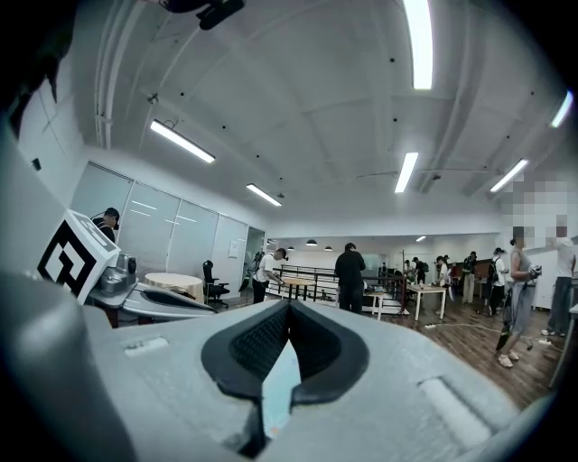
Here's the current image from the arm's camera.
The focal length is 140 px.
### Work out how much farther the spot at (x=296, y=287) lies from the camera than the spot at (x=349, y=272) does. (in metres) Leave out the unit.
1.3

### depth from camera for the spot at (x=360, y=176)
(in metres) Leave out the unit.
2.4

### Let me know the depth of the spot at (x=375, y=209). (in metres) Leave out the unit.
3.7

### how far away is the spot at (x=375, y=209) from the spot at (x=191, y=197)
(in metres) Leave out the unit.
4.9

